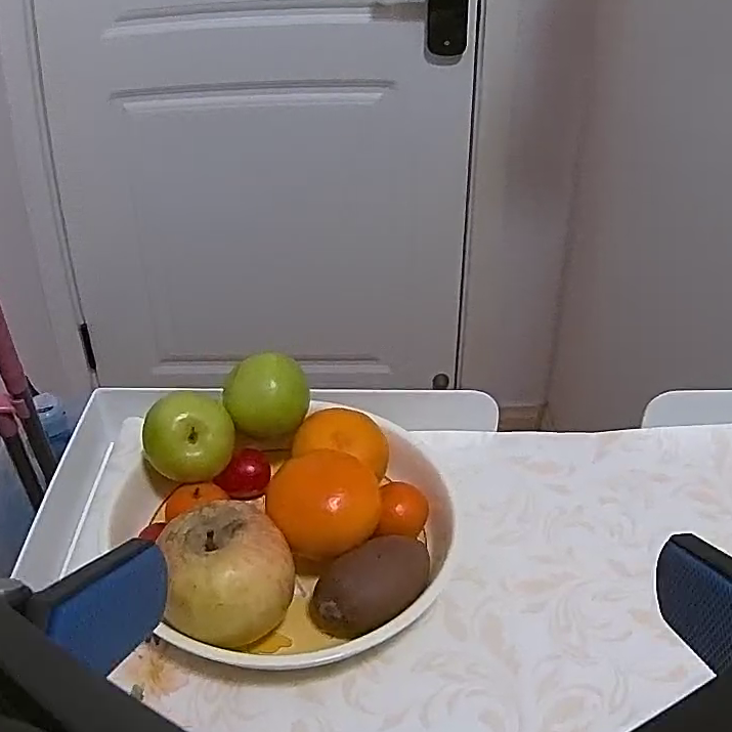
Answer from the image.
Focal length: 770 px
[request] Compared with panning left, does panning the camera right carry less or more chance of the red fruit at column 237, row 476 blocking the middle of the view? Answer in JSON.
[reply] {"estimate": "less"}
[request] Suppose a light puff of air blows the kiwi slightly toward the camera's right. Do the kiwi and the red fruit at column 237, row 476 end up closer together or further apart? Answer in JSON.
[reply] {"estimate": "further apart"}
